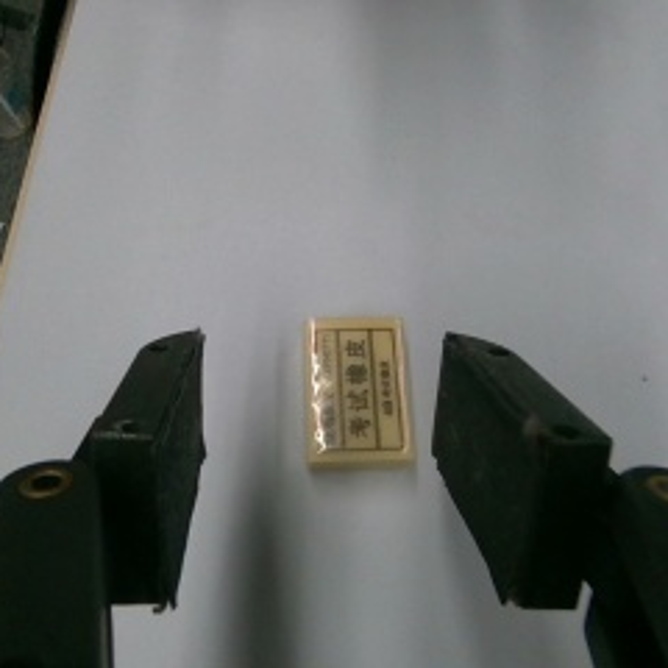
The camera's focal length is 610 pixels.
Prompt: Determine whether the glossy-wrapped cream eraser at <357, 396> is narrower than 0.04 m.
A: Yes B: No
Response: A

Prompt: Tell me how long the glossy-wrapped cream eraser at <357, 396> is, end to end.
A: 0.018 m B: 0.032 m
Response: B

